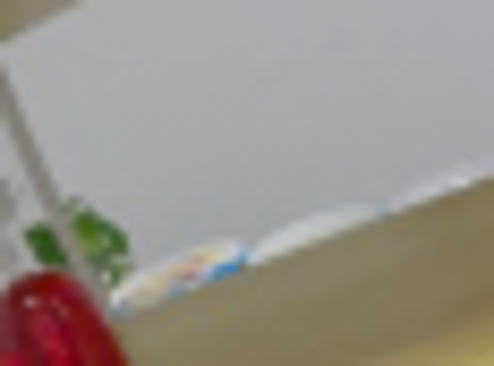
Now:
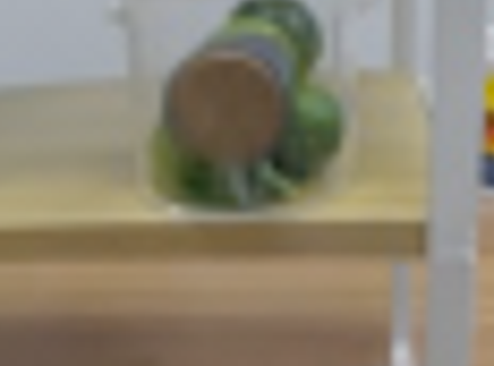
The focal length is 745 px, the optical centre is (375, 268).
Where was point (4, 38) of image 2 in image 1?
[128, 196]
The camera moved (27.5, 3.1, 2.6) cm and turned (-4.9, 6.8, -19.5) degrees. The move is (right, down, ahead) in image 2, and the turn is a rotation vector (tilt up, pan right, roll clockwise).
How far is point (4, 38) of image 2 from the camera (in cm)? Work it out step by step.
Match in image 1: (128, 196)
Lens distortion: too large to triangulate
Depth ≈ 189.1 cm
